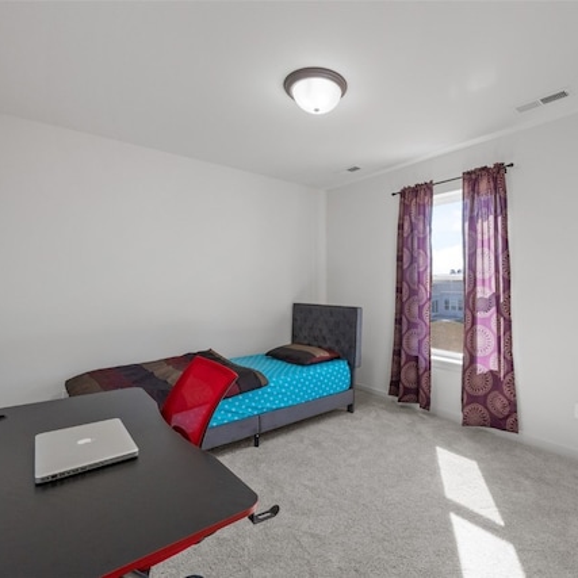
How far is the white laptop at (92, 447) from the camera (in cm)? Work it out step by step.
Opposite edges: (33, 474), (137, 446)
True size ≈ 34.7 cm
Size in the image = sqrt((137 - 33)^2 + (474 - 446)^2) = 108 px
Focal length ≈ 360 px
Distance = focal length * true size / size in the image = 360 * 34.7 / 108 = 115.7 cm
